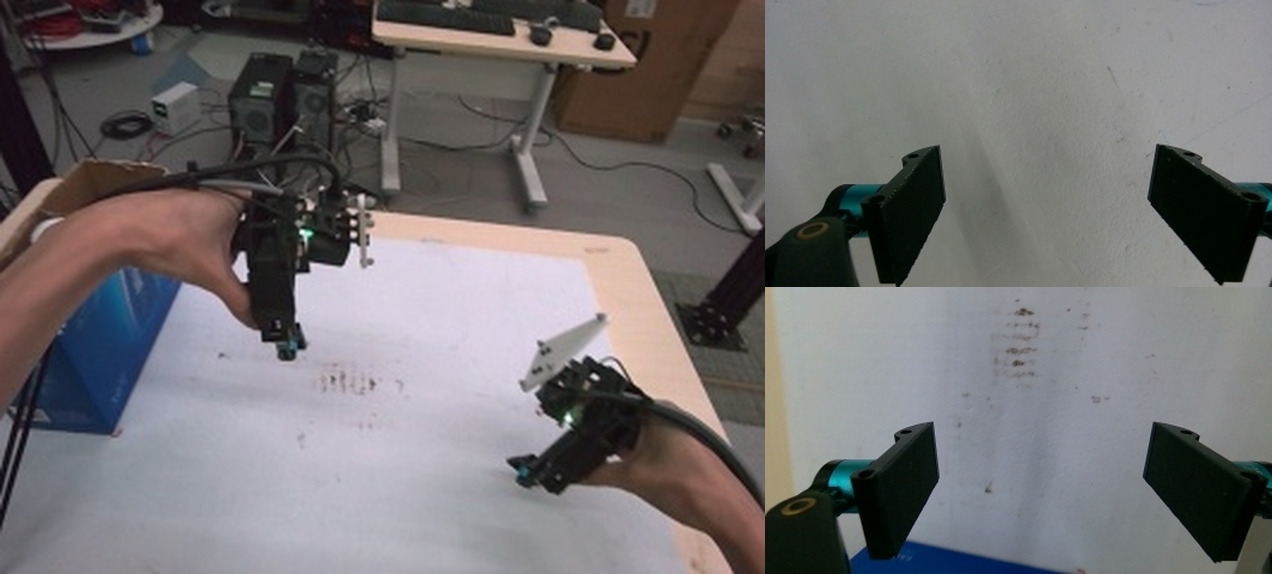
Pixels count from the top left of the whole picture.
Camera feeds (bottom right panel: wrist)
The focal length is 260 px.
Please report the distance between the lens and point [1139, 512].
The depth is 25.6cm.

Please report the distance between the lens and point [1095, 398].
The depth is 24.0cm.

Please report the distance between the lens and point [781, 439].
The depth is 30.8cm.

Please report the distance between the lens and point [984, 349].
The depth is 24.8cm.

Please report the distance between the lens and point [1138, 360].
The depth is 22.9cm.

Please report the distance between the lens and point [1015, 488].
The depth is 27.1cm.

